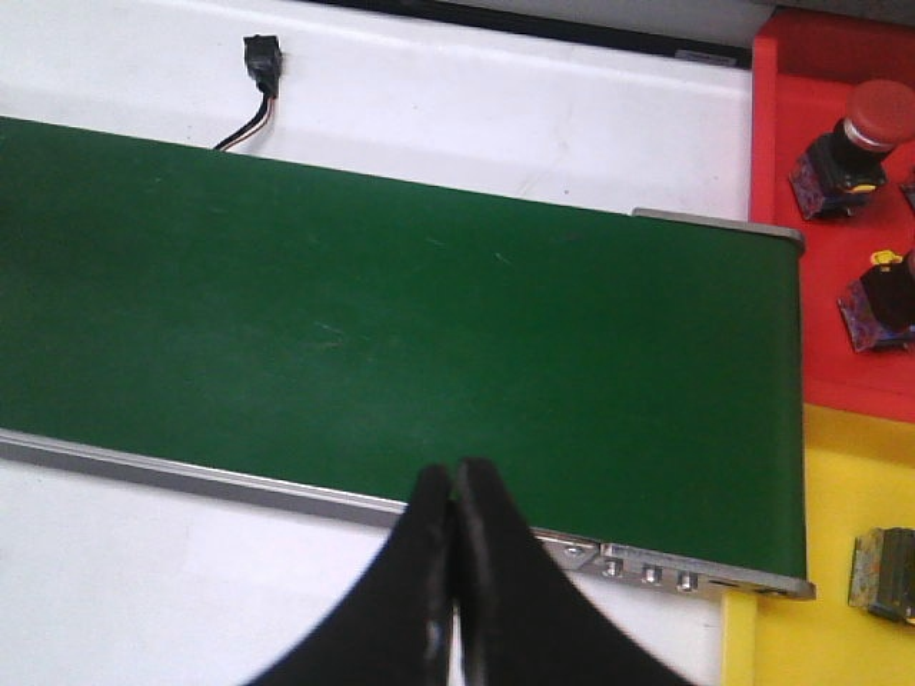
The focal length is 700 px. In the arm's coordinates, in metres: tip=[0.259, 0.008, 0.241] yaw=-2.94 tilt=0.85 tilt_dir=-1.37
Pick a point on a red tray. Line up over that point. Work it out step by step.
Red tray: at (811, 56)
Where the gripper would land: (472, 622)
Error right in the image ~ 0.215 m
Error up in the image ~ 0.321 m
Image right, in the arm's axes = (cos(yaw), sin(yaw)) = (cos(-2.94), sin(-2.94)) = (-0.980, -0.200)
Image up, in the arm's axes = (-sin(yaw), cos(yaw)) = (0.200, -0.980)
Move = error right * image right + error up * image up = 0.215 * (-0.980, -0.200) + 0.321 * (0.200, -0.980) = (-0.146, -0.358) m
Target = tip + move = (0.259, 0.008) + (-0.146, -0.358) = (0.113, -0.350) m
Distance to move = sqrt((-0.146)**2 + (-0.358)**2) = 0.387 m
Lined up to begin with (within 0.02 m)? 0.387 >= 0.02, so no
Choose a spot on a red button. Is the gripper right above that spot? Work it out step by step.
Red button: at (881, 106)
Where the gripper would land: (472, 622)
Error right in the image ~ 0.202 m
Error up in the image ~ 0.225 m
Image right, in the arm's axes = (cos(yaw), sin(yaw)) = (cos(-2.94), sin(-2.94)) = (-0.980, -0.200)
Image up, in the arm's axes = (-sin(yaw), cos(yaw)) = (0.200, -0.980)
Move = error right * image right + error up * image up = 0.202 * (-0.980, -0.200) + 0.225 * (0.200, -0.980) = (-0.153, -0.261) m
Target = tip + move = (0.259, 0.008) + (-0.153, -0.261) = (0.106, -0.253) m
Distance to move = sqrt((-0.153)**2 + (-0.261)**2) = 0.303 m
Lined up (within 0.02 m)? 0.303 >= 0.02, so no
